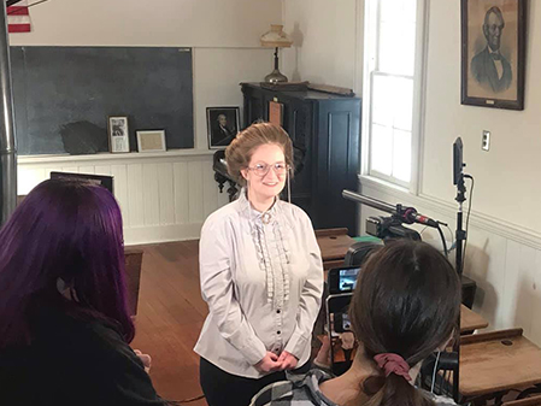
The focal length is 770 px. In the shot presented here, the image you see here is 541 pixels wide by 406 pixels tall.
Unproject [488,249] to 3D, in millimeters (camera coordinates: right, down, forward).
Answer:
(1180, 255, 4081)

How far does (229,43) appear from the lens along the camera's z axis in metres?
6.66

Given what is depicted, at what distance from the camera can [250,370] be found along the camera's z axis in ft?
7.66

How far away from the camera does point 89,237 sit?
1360 millimetres

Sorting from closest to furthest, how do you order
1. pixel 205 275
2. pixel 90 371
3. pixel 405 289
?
1. pixel 405 289
2. pixel 90 371
3. pixel 205 275

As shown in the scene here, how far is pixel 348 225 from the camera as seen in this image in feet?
18.5

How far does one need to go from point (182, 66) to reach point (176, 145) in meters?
0.66

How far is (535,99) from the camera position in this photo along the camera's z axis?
3667mm

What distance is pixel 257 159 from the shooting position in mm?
2387

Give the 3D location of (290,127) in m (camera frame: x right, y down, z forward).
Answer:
(0.15, -0.55, 5.63)

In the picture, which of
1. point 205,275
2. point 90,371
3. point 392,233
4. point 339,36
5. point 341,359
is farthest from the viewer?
point 339,36

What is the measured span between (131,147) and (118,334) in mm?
5198

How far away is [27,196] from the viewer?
1382 mm

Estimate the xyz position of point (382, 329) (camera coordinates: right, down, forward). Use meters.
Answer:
(0.16, 0.18, 1.07)

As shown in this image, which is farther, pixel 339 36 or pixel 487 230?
pixel 339 36

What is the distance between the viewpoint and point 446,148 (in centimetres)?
444

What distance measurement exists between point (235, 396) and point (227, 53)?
469cm

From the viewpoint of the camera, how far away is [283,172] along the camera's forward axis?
243 cm

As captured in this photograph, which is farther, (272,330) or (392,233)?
(392,233)

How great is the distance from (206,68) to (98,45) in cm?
90

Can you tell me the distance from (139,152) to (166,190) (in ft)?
1.36

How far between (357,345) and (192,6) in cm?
574

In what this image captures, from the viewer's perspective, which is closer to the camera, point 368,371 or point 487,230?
point 368,371
